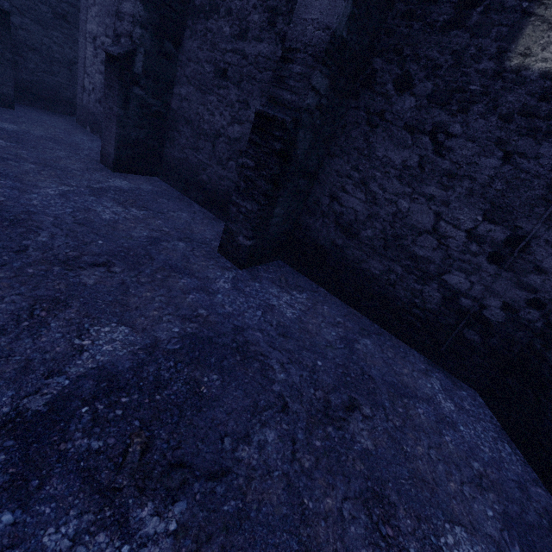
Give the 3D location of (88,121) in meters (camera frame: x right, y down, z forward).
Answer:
(-5.92, -4.88, 8.70)

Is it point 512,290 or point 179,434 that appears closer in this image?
point 179,434

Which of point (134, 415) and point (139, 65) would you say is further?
point (139, 65)

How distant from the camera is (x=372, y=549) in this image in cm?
186

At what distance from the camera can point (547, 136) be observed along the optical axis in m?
3.13

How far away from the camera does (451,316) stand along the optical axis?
4.00 m

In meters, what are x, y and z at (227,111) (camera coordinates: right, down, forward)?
(-0.99, -3.33, 5.59)

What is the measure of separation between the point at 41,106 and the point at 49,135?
3419 mm

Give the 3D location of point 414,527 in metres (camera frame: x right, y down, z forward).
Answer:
(1.05, 1.90, 2.08)

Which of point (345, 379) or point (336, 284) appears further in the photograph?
point (336, 284)

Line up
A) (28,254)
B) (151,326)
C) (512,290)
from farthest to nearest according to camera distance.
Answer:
(512,290), (28,254), (151,326)

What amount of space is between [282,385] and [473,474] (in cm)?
205

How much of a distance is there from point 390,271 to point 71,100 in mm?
11819

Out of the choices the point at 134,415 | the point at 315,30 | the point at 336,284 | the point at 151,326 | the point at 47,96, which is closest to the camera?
the point at 134,415

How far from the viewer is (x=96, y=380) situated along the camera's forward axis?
2160 mm

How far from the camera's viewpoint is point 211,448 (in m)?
2.04

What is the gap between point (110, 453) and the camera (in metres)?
1.80

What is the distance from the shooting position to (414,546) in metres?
1.97

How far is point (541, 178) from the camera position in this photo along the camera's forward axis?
3.22m

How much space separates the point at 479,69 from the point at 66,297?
5344 mm

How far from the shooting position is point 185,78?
6059mm

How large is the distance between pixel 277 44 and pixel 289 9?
1.61ft

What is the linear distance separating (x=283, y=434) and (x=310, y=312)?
2.07m
